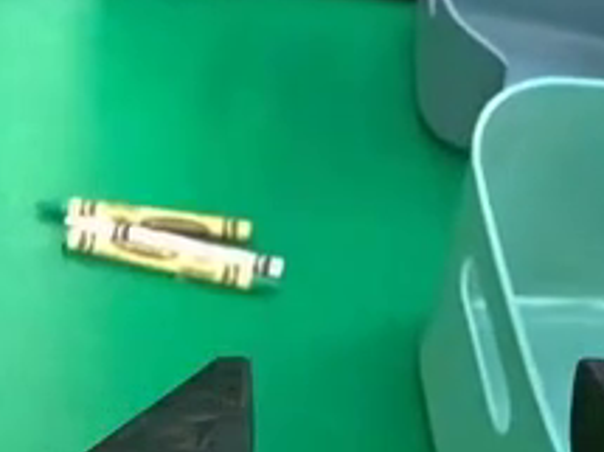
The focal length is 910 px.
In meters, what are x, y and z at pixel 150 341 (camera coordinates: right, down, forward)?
(-0.060, 0.046, 0.366)

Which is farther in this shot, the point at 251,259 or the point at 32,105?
the point at 32,105

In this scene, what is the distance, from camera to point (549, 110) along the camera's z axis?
330mm

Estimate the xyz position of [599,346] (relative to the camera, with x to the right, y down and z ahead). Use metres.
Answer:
(0.134, 0.054, 0.403)

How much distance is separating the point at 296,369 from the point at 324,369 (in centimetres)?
1.2

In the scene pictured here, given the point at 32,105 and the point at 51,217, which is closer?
the point at 51,217

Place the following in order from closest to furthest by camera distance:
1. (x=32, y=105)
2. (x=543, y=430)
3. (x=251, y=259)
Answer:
(x=543, y=430)
(x=251, y=259)
(x=32, y=105)

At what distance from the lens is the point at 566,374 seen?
1.279ft

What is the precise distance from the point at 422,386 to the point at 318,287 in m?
0.06

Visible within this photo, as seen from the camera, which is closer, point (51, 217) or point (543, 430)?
point (543, 430)

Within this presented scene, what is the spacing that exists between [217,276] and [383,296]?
0.244 ft

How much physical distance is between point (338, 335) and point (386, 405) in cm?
3.7

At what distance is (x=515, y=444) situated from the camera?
25.9 cm

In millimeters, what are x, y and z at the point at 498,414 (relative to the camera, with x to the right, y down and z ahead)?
(64, 61, 292)

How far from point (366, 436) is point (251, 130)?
17.0 cm

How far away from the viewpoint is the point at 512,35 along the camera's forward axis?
54.0 centimetres

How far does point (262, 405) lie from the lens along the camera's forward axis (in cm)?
35.7

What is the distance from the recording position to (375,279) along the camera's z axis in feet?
1.34

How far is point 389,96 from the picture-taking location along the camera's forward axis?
492 mm

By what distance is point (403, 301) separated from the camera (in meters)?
0.40

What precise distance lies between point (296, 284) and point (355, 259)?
0.03m

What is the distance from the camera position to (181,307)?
14.93 inches

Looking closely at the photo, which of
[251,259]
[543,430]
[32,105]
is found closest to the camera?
[543,430]
